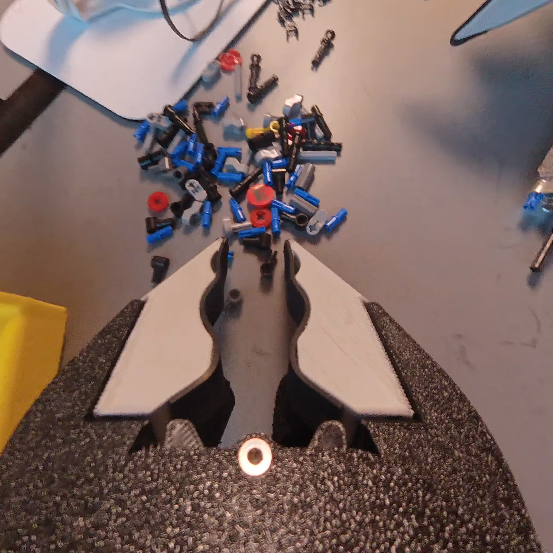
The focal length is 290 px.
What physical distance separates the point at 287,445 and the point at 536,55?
27.7 cm

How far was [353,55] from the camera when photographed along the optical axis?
7.66 inches

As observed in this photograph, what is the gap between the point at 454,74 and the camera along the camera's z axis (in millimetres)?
189

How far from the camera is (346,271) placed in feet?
0.533

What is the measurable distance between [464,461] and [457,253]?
132 mm

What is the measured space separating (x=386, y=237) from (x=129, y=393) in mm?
147

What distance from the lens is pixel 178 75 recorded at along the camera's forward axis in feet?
0.624

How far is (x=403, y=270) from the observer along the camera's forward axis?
162mm

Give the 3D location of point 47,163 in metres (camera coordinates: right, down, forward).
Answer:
(-0.152, -0.075, 0.181)

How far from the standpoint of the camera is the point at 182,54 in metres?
0.194

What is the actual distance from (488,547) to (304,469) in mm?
28

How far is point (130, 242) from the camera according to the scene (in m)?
0.168

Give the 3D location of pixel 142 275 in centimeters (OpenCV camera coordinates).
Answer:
(-7.9, -0.1, 16.3)

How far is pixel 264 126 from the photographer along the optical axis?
0.582 ft

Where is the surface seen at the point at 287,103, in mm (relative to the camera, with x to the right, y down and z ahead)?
(6, -108, 179)

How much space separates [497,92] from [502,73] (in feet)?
0.049

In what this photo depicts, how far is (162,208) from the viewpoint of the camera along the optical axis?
0.169 m

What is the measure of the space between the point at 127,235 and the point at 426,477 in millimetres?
176
